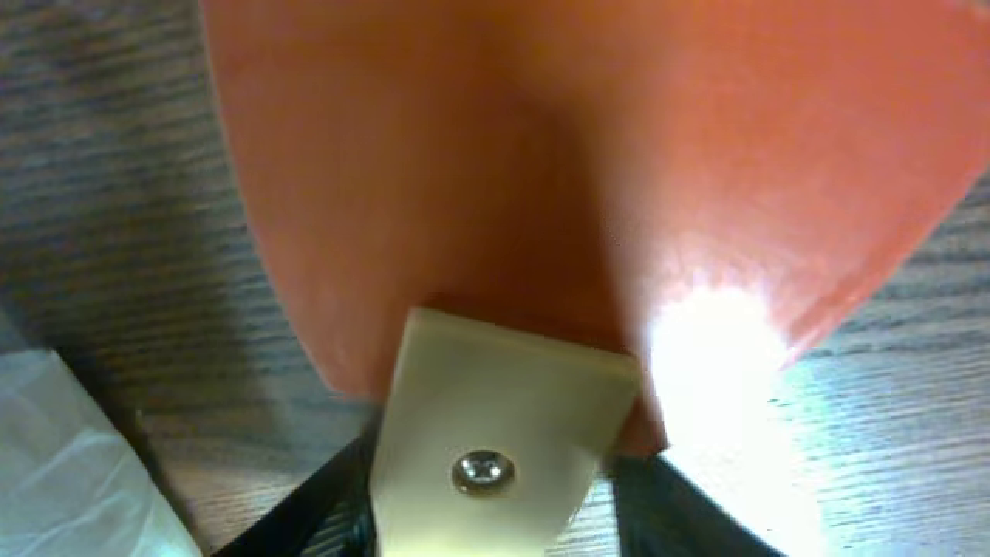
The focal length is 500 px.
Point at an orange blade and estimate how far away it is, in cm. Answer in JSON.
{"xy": [542, 186], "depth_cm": 7.5}
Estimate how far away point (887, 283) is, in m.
0.084
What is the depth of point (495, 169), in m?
0.074
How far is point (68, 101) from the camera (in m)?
0.071
